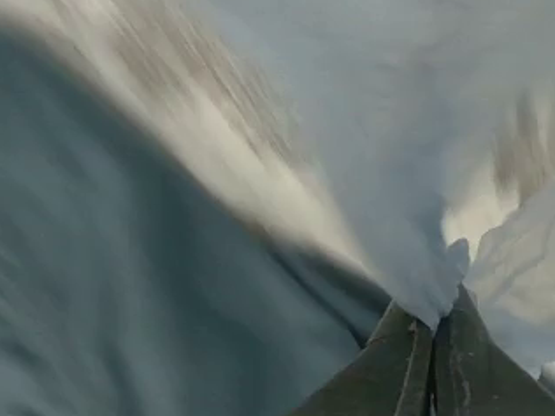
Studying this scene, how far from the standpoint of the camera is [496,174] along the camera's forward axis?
264 millimetres

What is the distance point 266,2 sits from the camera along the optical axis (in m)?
0.284

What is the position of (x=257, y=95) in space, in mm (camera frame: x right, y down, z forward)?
(-6, -42, 290)

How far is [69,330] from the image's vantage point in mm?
279

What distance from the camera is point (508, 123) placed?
0.261 metres

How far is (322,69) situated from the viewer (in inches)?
11.04

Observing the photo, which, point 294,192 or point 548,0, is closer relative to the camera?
point 548,0

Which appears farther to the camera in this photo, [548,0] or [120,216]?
[120,216]

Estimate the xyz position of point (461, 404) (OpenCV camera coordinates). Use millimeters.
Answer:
(21, 22, 84)

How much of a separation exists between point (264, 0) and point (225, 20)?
0.054 ft

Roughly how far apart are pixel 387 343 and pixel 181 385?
16.7 centimetres

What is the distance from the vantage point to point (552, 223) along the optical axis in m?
0.260

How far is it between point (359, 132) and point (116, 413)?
5.01 inches

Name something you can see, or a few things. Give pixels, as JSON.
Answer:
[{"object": "film", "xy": [511, 125]}]

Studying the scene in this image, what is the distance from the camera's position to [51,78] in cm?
29.9

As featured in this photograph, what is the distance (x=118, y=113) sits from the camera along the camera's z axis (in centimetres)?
30.2

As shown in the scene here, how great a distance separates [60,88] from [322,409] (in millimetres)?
234

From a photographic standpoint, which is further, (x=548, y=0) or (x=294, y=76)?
(x=294, y=76)
